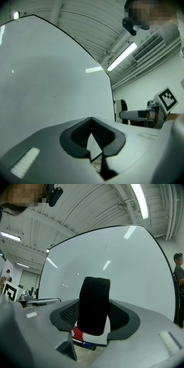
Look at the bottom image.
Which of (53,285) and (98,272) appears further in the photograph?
(53,285)

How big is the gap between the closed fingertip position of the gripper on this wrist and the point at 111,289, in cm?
16.8

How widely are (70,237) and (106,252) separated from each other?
1.700 meters

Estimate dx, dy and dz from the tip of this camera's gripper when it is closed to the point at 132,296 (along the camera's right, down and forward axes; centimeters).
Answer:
(18.3, 4.6, 9.7)

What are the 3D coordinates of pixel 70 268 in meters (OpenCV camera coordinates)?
(-0.150, -0.049, 0.367)

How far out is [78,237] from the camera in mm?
451

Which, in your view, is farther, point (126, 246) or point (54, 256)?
point (54, 256)

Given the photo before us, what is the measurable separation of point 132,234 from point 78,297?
1.903ft

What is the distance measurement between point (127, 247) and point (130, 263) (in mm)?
111

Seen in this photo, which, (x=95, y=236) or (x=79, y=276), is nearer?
(x=79, y=276)

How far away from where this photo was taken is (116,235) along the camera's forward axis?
1.052 ft

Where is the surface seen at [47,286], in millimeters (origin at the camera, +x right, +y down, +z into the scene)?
(-400, 93, 414)

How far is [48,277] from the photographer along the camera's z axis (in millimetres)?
441

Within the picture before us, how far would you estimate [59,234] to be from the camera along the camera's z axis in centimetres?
139.5

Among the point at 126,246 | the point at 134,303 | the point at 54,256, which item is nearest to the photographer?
the point at 134,303

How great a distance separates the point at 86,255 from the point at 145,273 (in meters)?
0.369

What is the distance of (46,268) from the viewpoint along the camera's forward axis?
0.493m

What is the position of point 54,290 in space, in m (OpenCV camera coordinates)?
(-0.286, 0.112, 0.369)

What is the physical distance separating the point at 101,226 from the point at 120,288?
1.762m

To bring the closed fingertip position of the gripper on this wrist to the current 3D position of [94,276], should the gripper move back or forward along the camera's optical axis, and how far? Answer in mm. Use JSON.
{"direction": "forward", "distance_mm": 187}

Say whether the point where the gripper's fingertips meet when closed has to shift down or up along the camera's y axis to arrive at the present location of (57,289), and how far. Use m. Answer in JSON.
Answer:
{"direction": "down", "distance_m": 0.045}

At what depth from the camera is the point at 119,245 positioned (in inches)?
11.61

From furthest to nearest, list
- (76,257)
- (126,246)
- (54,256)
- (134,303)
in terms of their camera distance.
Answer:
(54,256)
(76,257)
(126,246)
(134,303)

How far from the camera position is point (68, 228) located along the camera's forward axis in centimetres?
124.8

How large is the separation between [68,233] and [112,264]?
178.2cm

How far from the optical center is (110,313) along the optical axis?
0.074 metres

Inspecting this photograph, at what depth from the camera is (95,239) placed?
0.371 metres
